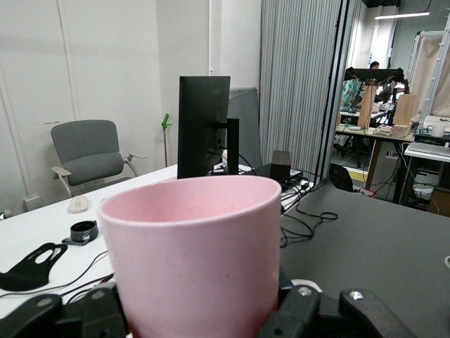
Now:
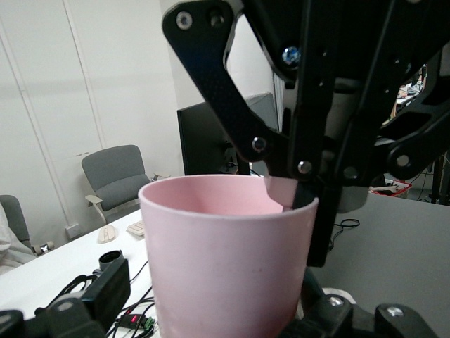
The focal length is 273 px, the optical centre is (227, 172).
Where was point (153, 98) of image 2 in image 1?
[136, 76]
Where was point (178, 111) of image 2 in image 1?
[181, 78]
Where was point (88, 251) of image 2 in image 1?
[57, 220]
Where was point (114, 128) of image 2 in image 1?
[91, 100]
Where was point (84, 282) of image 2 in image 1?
[52, 250]
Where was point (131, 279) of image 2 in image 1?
[105, 251]
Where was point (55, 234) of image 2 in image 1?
[11, 205]
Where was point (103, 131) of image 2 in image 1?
[78, 101]
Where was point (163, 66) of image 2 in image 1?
[150, 44]
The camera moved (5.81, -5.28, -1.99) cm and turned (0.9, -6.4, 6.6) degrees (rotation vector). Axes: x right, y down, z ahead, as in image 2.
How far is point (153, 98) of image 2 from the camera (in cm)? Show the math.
Same point in image 1: (136, 76)
Lens distortion: small
Without the rotation = (136, 76) rotated by (-0.9, 6.4, -6.6) degrees = (159, 93)
Parallax in x = 159 - 153 = 6 px, too small to triangulate
Estimated depth ~ 246.9 cm
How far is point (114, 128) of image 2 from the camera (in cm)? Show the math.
Same point in image 1: (91, 100)
Lens distortion: small
Without the rotation = (91, 100) rotated by (-0.9, 6.4, -6.6) degrees = (121, 121)
Parallax in x = 121 - 114 = 7 px, too small to triangulate
Estimated depth ~ 224.4 cm
